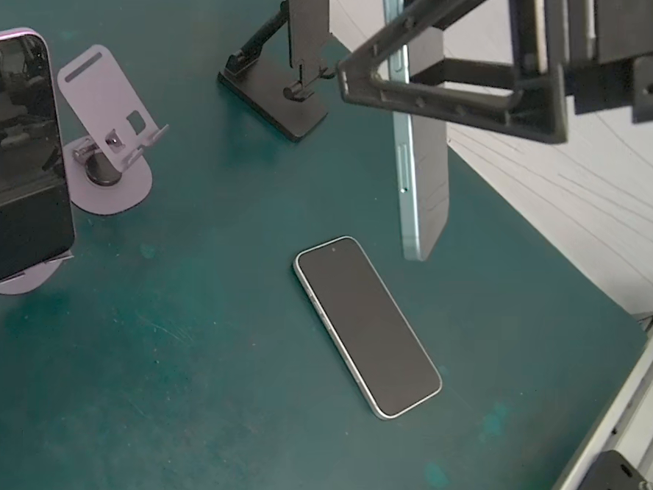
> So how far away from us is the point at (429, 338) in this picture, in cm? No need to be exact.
48 cm.
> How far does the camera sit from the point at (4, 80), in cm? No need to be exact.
24 cm.
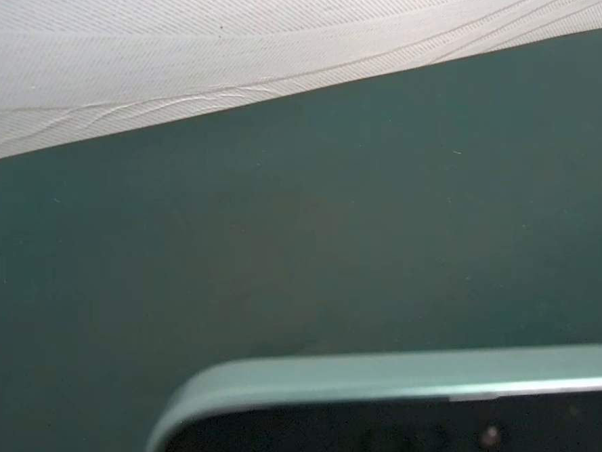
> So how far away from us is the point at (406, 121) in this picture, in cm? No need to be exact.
31 cm.
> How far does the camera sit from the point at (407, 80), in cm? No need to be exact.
34 cm.
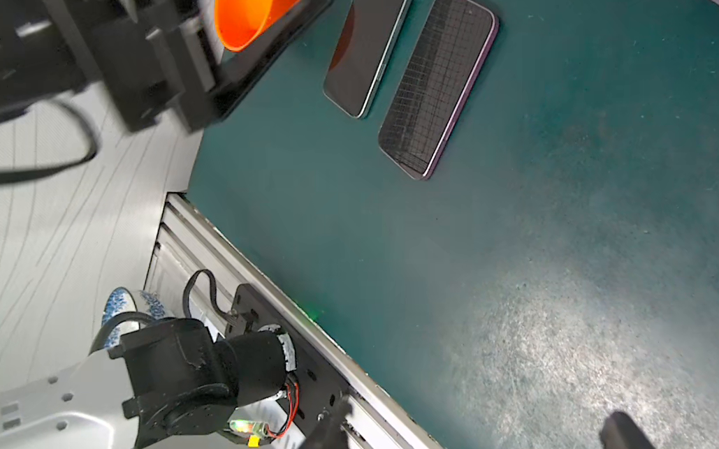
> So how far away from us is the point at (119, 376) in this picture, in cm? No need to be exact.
44 cm.
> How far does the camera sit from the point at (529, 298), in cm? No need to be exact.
34 cm.
